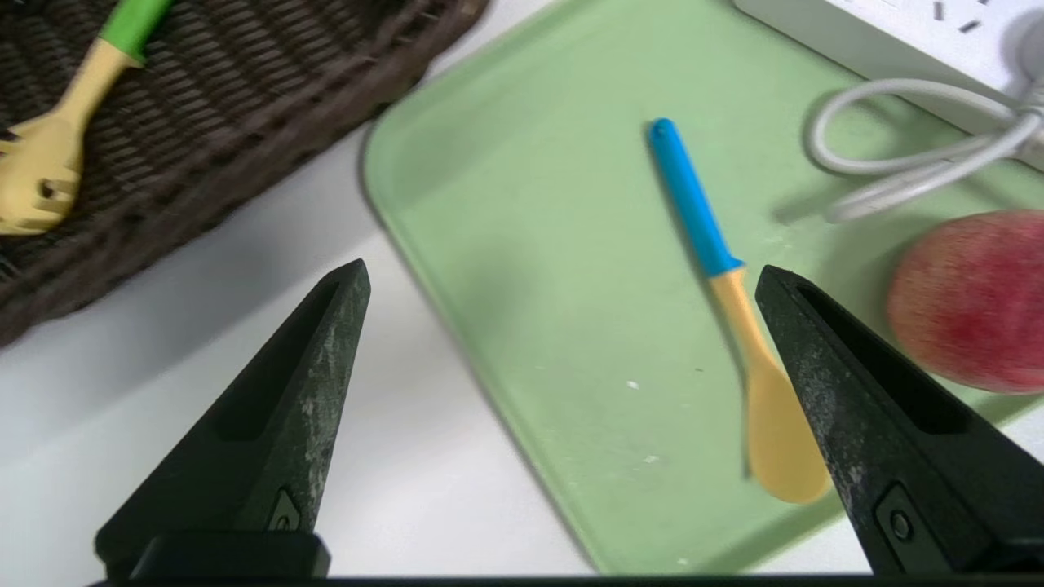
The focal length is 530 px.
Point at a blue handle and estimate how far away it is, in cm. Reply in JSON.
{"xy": [719, 262], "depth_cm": 23.8}
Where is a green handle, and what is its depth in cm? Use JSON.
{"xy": [132, 31], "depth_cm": 23.7}
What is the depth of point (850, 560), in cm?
24.5
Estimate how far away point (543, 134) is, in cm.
25.2
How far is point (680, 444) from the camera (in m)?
0.248
